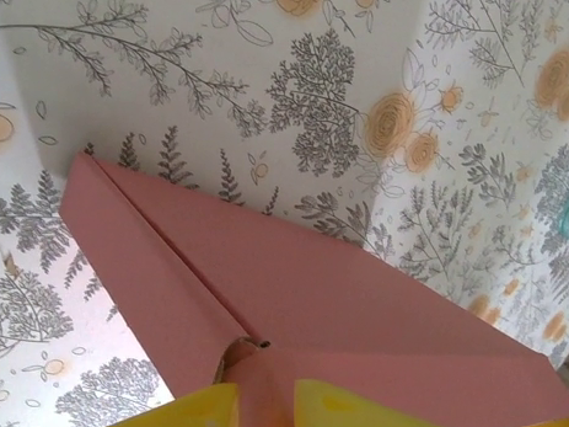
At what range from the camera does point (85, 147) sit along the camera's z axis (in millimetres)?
196

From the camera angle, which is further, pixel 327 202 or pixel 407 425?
pixel 327 202

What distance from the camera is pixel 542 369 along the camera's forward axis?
0.727 ft

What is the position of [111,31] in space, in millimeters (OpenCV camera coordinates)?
(-68, -71, 185)

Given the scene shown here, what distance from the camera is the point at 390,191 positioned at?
0.322 meters

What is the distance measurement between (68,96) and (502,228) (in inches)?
14.84

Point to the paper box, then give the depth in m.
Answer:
(353,315), 0.163 m

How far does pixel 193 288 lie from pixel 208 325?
15 millimetres

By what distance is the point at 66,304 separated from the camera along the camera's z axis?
0.220m

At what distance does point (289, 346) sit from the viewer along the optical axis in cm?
11.5

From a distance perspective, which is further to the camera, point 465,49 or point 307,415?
point 465,49

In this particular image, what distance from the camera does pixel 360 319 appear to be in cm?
16.2

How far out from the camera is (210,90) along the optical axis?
0.219 m

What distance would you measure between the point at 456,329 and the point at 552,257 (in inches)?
14.97

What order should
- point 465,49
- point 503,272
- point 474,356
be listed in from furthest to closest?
point 503,272 → point 465,49 → point 474,356

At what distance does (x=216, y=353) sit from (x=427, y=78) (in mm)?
243

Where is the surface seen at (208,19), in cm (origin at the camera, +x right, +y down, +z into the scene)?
(-3.3, -8.3, 20.5)

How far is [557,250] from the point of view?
1.722 ft
